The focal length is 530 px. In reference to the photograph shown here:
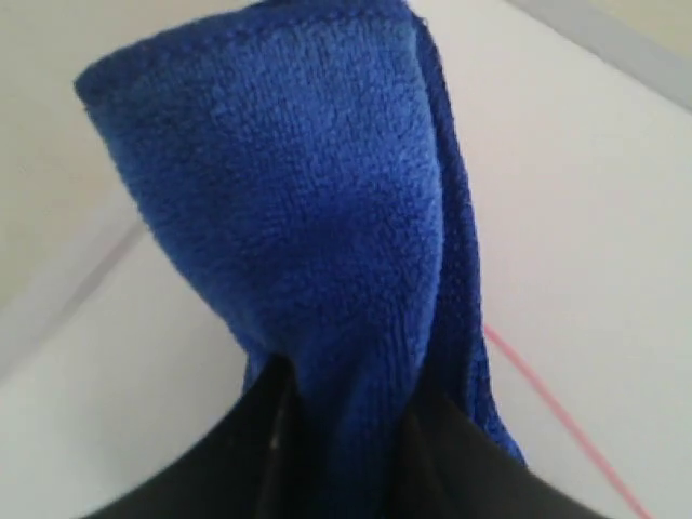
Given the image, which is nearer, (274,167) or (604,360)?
(274,167)

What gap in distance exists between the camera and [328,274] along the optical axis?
0.304ft

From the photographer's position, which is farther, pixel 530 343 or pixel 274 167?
pixel 530 343

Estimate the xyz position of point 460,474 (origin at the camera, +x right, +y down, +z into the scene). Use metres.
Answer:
(0.014, 0.028, 0.064)

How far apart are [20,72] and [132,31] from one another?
39 mm

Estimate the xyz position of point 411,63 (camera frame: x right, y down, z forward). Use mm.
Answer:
(12, -31, 97)

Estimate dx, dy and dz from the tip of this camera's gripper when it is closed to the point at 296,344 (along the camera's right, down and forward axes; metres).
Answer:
(-0.008, -0.013, -0.027)

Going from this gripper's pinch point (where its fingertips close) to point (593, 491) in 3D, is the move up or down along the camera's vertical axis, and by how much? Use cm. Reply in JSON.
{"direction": "down", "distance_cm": 3.5}

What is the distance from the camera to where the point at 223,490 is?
0.06 metres

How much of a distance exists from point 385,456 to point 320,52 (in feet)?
0.21

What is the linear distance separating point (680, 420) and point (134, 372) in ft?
0.50

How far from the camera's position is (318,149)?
0.302 ft

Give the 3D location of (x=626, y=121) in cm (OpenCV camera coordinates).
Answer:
(8.9, -3.6, 17.0)

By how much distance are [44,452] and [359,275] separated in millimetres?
115

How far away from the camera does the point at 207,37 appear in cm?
8.9

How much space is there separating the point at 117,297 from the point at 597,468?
0.466 ft

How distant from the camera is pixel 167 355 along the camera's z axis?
0.506ft

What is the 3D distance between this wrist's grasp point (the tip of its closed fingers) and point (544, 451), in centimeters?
6.5

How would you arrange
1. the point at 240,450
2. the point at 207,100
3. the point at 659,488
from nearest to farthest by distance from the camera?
the point at 240,450 < the point at 207,100 < the point at 659,488

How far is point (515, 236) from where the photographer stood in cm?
16.0

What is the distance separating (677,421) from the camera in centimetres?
14.5

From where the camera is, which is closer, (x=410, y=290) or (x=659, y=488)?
(x=410, y=290)

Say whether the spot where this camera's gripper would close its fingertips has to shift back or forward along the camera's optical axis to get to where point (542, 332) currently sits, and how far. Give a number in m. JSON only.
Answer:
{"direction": "forward", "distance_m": 0.032}

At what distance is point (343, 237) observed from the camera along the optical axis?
0.09 meters

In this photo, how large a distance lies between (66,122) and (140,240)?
0.05 m

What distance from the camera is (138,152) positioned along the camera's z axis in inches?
3.60

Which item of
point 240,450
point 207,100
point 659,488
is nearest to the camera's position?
point 240,450
